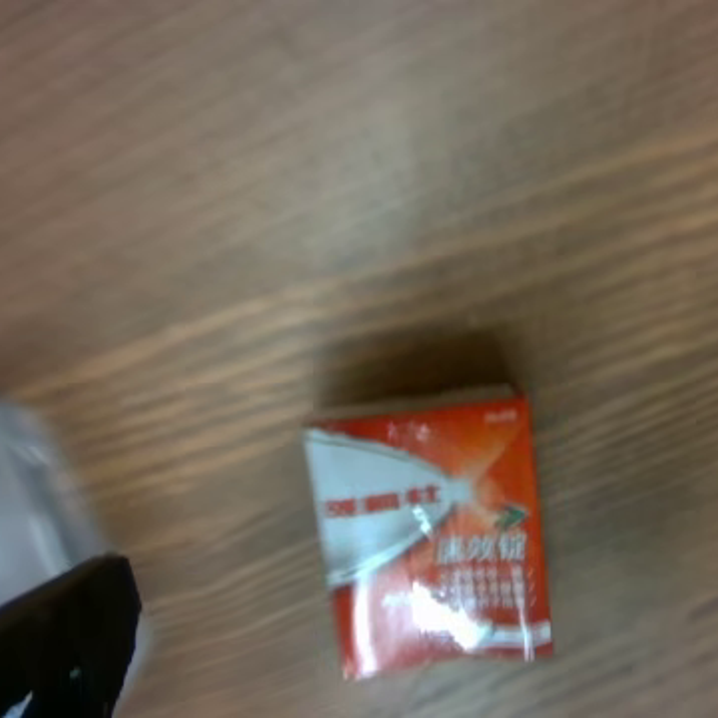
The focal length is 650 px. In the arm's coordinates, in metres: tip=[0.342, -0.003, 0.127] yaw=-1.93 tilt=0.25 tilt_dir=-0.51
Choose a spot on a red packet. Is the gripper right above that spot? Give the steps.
Red packet: at (421, 465)
Spot straight below the gripper: (423, 407)
Error right in the picture ≈ -0.001 m
Error up in the picture ≈ -0.018 m
Picture right, in the arm's axes = (cos(yaw), sin(yaw)) = (cos(-1.93), sin(-1.93)) = (-0.352, -0.936)
Picture up, in the arm's axes = (-sin(yaw), cos(yaw)) = (0.936, -0.352)
Move = error right × picture right + error up × picture up = -0.001 × (-0.352, -0.936) + (-0.018) × (0.936, -0.352) = (-0.016, 0.007) m
Target = tip + move = (0.342, -0.003) + (-0.016, 0.007) = (0.326, 0.004) m
Length of the move = √((-0.016)² + 0.007²) = 0.017 m
Lined up (within 0.02 m)? 0.017 < 0.02, so yes
